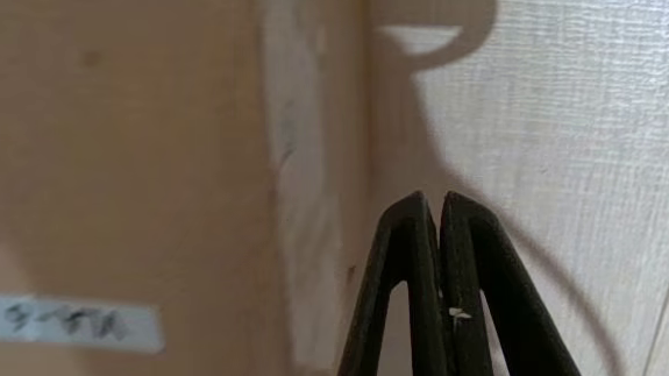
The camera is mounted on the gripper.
What is the true 3D distance from the point at (649, 236) to the sticker at (66, 324) (cm)? Answer in JSON. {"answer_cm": 22.4}
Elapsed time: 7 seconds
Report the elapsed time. The elapsed time is 7 seconds.
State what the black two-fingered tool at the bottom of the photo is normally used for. Gripping and picking up objects.
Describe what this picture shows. A close-up view shows a black two-fingered gripper in front of a brown surface with a pale handwritten label on the left and a light, textured surface with shadows on the right.
